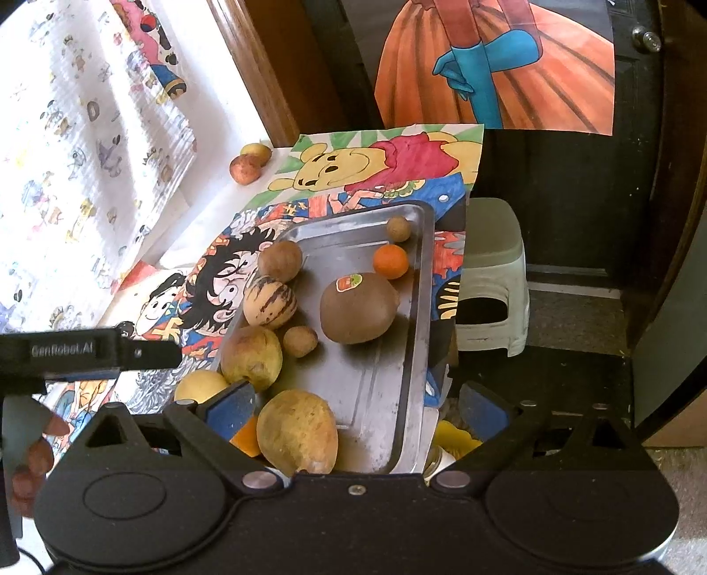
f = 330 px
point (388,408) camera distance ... 9.1 inches.
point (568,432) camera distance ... 2.8 inches.
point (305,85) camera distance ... 24.1 inches.
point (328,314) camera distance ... 10.2 inches.
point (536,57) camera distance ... 19.1 inches.
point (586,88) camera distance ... 19.2 inches.
